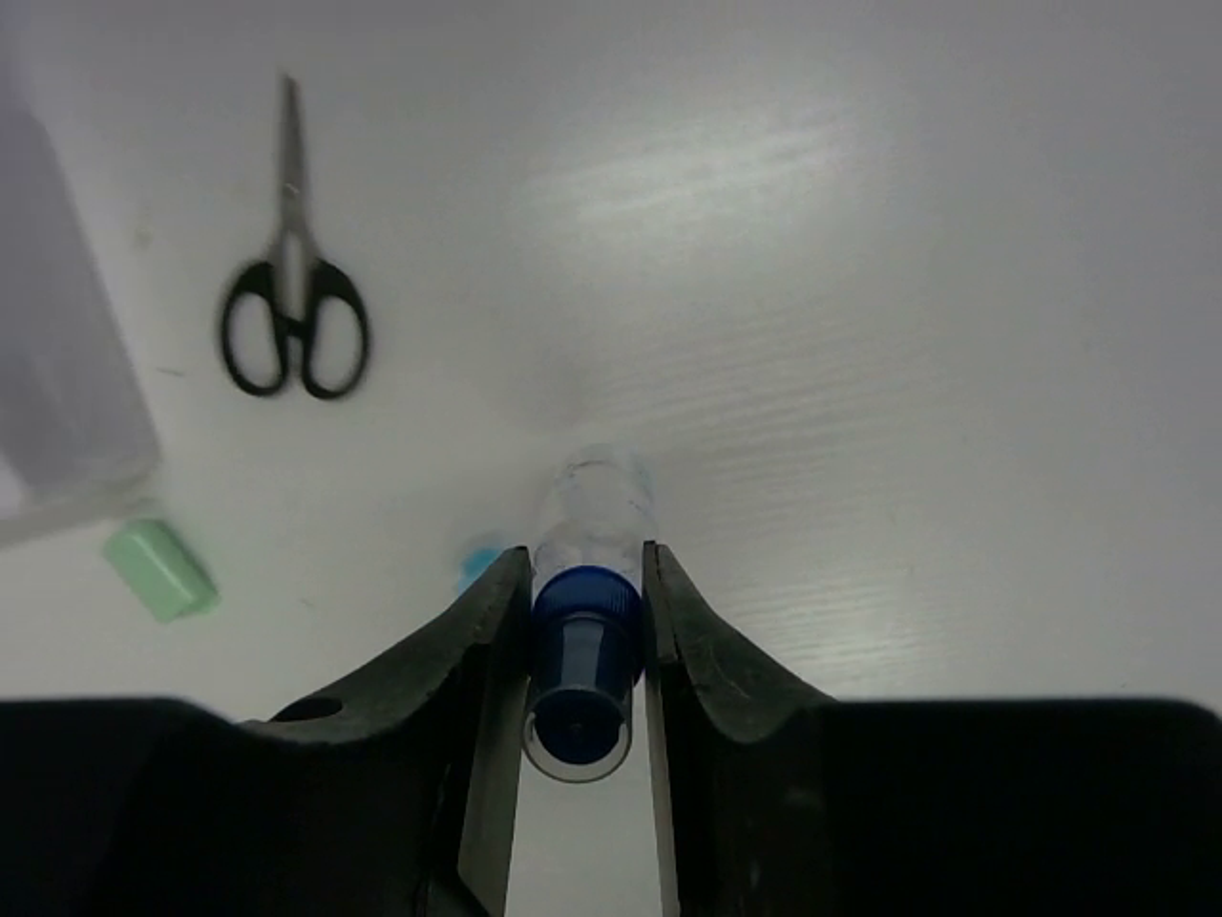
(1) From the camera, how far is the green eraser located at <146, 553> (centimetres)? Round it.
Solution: ~29 centimetres.
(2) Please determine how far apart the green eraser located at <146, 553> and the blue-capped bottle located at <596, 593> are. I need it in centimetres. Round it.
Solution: ~24 centimetres.
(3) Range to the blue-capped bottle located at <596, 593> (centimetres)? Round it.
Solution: ~13 centimetres.
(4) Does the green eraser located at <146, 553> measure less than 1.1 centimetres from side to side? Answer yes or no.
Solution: No.
